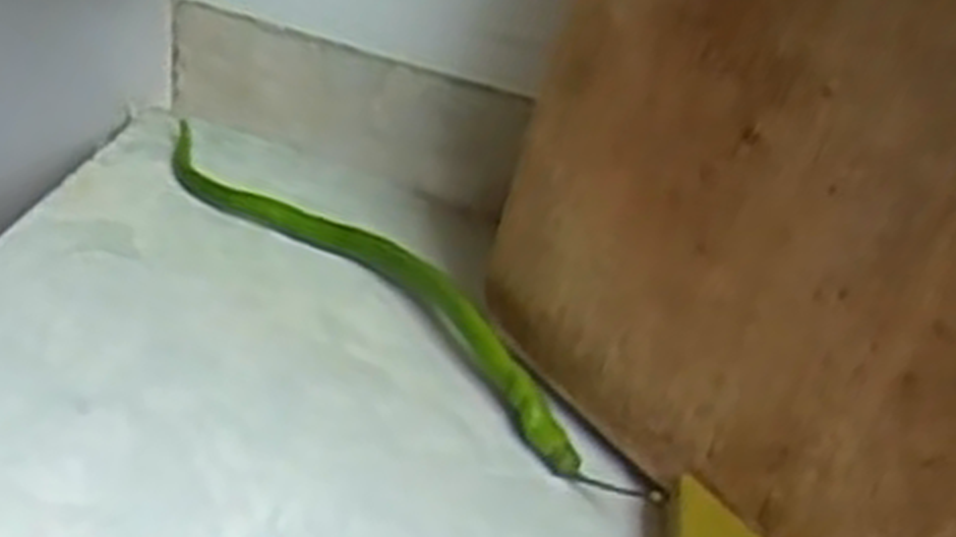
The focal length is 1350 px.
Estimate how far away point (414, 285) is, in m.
0.602
